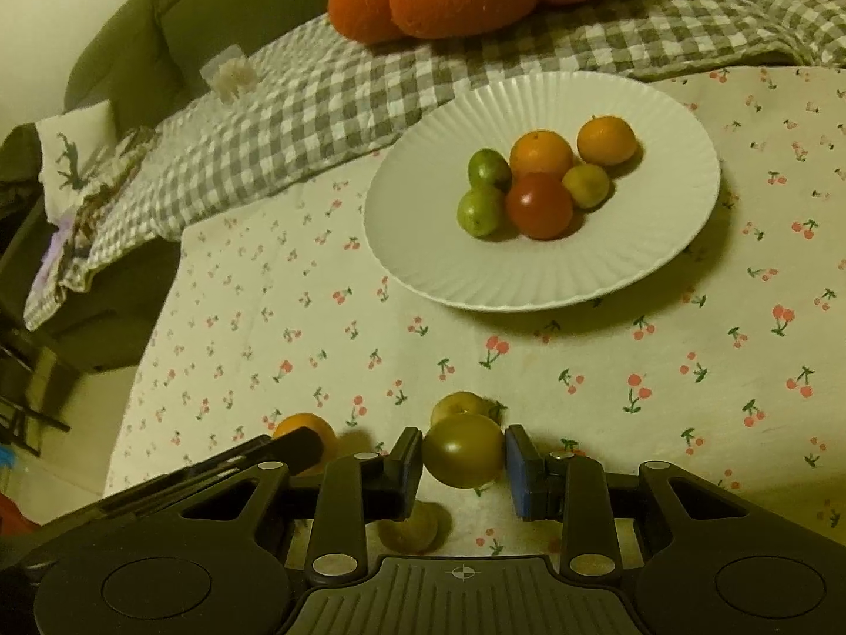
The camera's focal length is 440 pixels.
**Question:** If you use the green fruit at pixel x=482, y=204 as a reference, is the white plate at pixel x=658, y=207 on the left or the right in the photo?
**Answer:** right

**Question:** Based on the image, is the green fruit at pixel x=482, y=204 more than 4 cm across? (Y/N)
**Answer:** N

